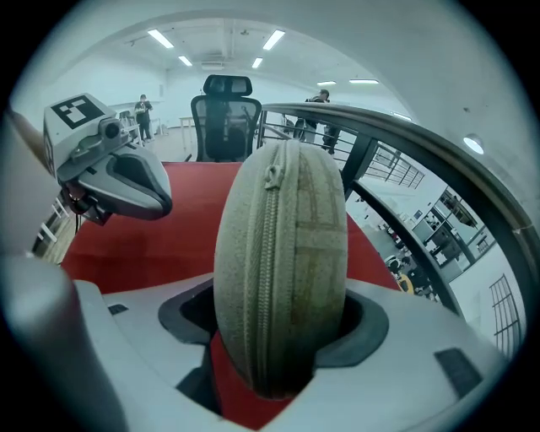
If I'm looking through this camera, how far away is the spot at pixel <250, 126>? 36.9 in
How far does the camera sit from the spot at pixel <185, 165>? 11.7 in
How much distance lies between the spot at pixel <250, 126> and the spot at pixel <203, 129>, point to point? 14.6 in
